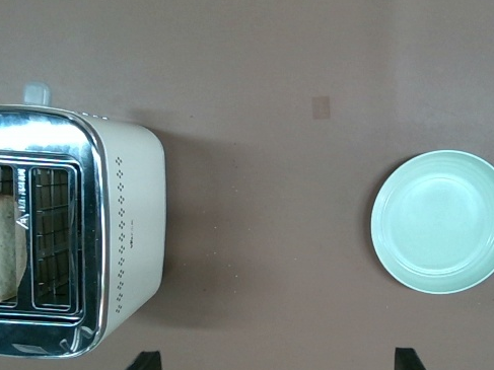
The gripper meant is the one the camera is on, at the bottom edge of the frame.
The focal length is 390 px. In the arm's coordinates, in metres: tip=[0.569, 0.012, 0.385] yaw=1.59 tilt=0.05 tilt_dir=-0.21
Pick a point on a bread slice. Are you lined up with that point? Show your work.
Bread slice: at (1, 236)
Going straight down, the gripper lands at: (301, 215)
Error right in the picture ≈ -0.282 m
Error up in the picture ≈ 0.012 m, ignoring height (the point only appears below the landing spot because of the viewpoint)
Picture right, in the arm's axes = (cos(yaw), sin(yaw)) = (cos(1.59), sin(1.59)) = (-0.019, 1.000)
Picture up, in the arm's axes = (-sin(yaw), cos(yaw)) = (-1.000, -0.019)
Move = error right * picture right + error up * picture up = -0.282 * (-0.019, 1.000) + 0.012 * (-1.000, -0.019) = (-0.007, -0.282) m
New position = tip + move = (0.569, 0.012) + (-0.007, -0.282) = (0.562, -0.270) m
Length of the move = sqrt((-0.007)^2 + (-0.282)^2) = 0.282 m
Lined up (within 0.02 m)? 0.282 >= 0.02, so no
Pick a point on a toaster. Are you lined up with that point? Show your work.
Toaster: at (82, 174)
Going straight down, the gripper lands at: (301, 215)
Error right in the picture ≈ -0.199 m
Error up in the picture ≈ 0.070 m
Picture right, in the arm's axes = (cos(yaw), sin(yaw)) = (cos(1.59), sin(1.59)) = (-0.019, 1.000)
Picture up, in the arm's axes = (-sin(yaw), cos(yaw)) = (-1.000, -0.019)
Move = error right * picture right + error up * picture up = -0.199 * (-0.019, 1.000) + 0.070 * (-1.000, -0.019) = (-0.066, -0.200) m
New position = tip + move = (0.569, 0.012) + (-0.066, -0.200) = (0.503, -0.188) m
Length of the move = sqrt((-0.066)^2 + (-0.200)^2) = 0.211 m
Lined up (within 0.02 m)? 0.211 >= 0.02, so no
